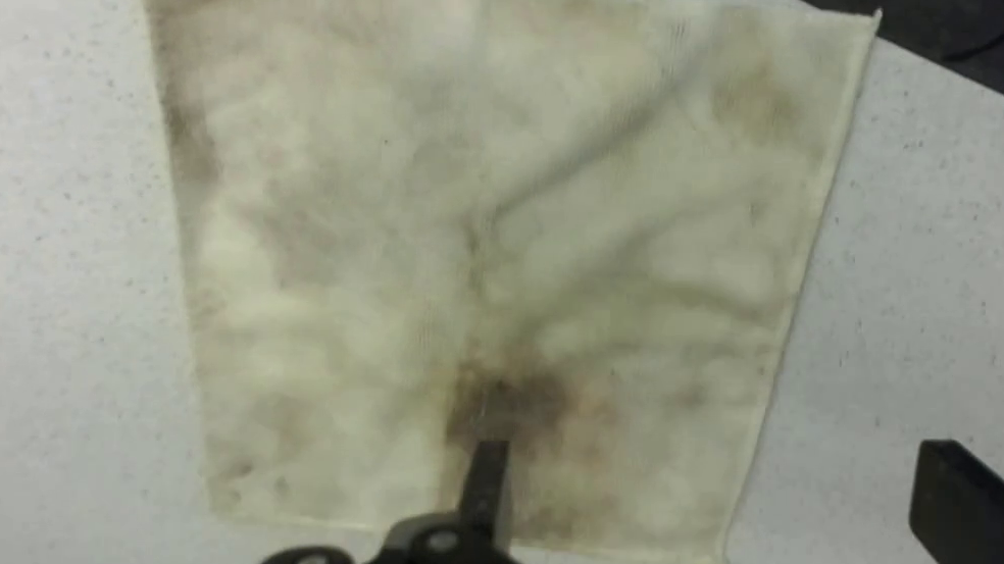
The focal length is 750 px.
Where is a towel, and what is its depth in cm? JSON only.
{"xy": [519, 246], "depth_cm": 35.0}
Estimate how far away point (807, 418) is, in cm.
38.2
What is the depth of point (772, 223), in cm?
33.5
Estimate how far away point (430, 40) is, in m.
0.312
